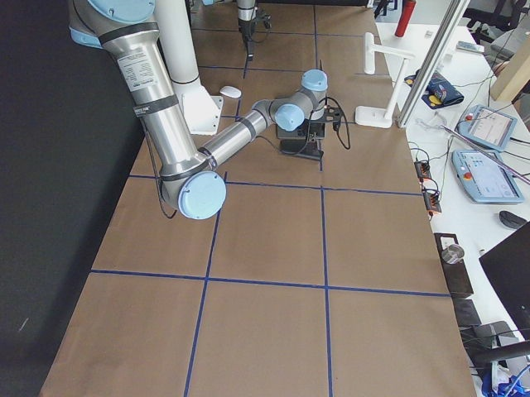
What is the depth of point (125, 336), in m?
0.923
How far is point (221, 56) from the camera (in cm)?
177.9
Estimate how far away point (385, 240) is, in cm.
110.7
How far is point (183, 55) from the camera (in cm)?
117.9
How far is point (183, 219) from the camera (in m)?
1.153
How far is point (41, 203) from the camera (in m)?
0.896
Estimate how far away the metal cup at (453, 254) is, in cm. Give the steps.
Endpoints: (446, 247), (460, 261)
True span ≈ 6.8 cm
Span in pixels = √((460 − 446)² + (261 − 247)²) = 20 px
Focal length ≈ 310 px
Depth = focal length × true span ÷ span in pixels = 310 × 6.8 ÷ 20 = 105.4 cm
